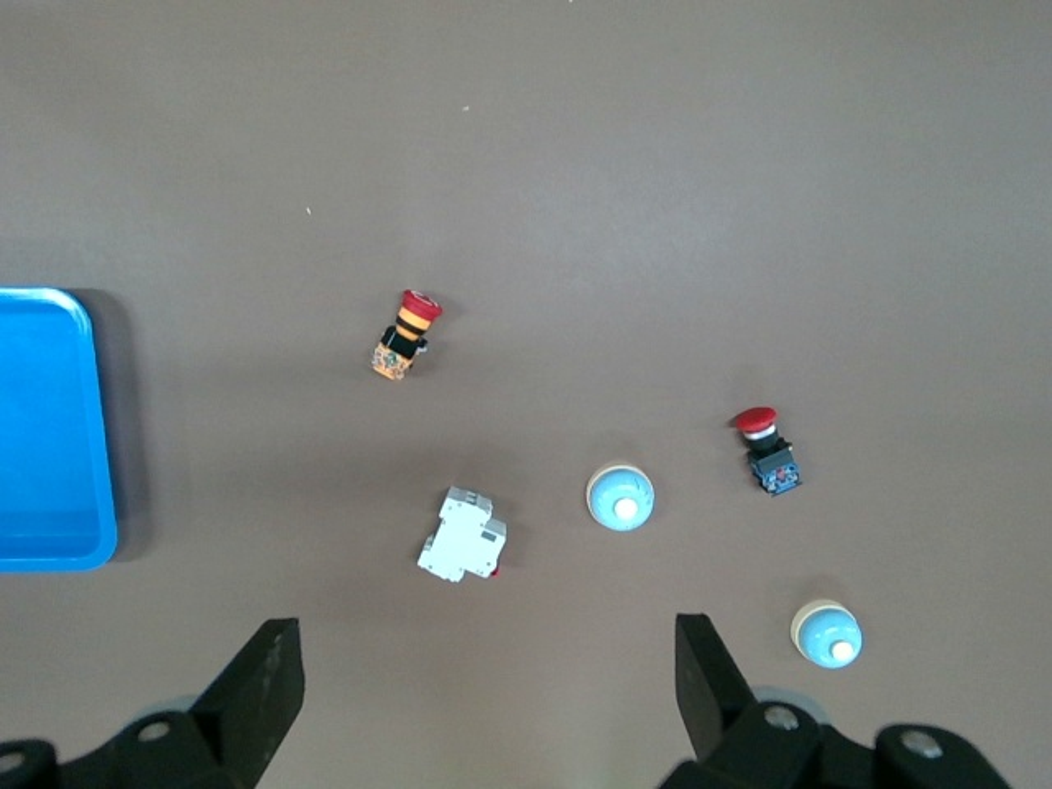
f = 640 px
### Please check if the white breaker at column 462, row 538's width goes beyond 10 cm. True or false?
False

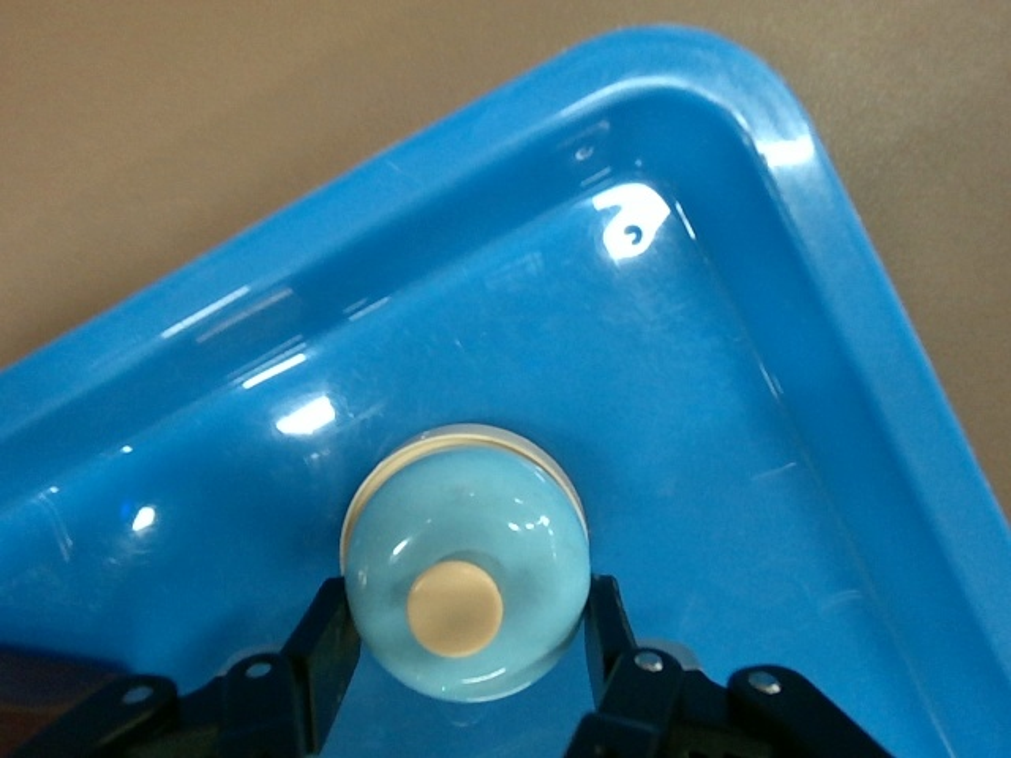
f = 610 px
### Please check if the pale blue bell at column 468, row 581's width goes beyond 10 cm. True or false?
False

